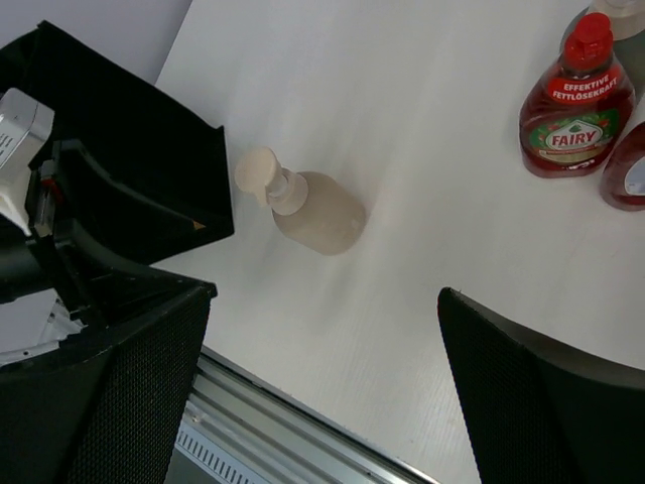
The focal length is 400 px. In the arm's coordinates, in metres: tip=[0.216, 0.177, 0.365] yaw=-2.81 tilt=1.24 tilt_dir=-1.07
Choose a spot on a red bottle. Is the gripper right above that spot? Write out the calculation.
Red bottle: at (576, 111)
Spot straight below the gripper: (464, 342)
Offset right in the picture ≈ 0.132 m
Offset up in the picture ≈ 0.174 m
Picture right, in the arm's axes = (cos(yaw), sin(yaw)) = (cos(-2.81), sin(-2.81)) = (-0.946, -0.326)
Picture up, in the arm's axes = (-sin(yaw), cos(yaw)) = (0.326, -0.946)
Move = offset right × picture right + offset up × picture up = 0.132 × (-0.946, -0.326) + 0.174 × (0.326, -0.946) = (-0.068, -0.208) m
Target = tip + move = (0.216, 0.177) + (-0.068, -0.208) = (0.148, -0.031) m
Length of the move = √((-0.068)² + (-0.208)²) = 0.219 m
Lined up (within 0.02 m)? 0.219 ≥ 0.02, so no
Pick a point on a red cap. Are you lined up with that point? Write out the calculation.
Red cap: at (590, 42)
Spot straight below the gripper: (464, 342)
Offset right in the picture ≈ 0.135 m
Offset up in the picture ≈ 0.183 m
Picture right, in the arm's axes = (cos(yaw), sin(yaw)) = (cos(-2.81), sin(-2.81)) = (-0.946, -0.326)
Picture up, in the arm's axes = (-sin(yaw), cos(yaw)) = (0.326, -0.946)
Move = offset right × picture right + offset up × picture up = 0.135 × (-0.946, -0.326) + 0.183 × (0.326, -0.946) = (-0.068, -0.217) m
Target = tip + move = (0.216, 0.177) + (-0.068, -0.217) = (0.148, -0.040) m
Length of the move = √((-0.068)² + (-0.217)²) = 0.227 m
Lined up (within 0.02 m)? 0.227 ≥ 0.02, so no
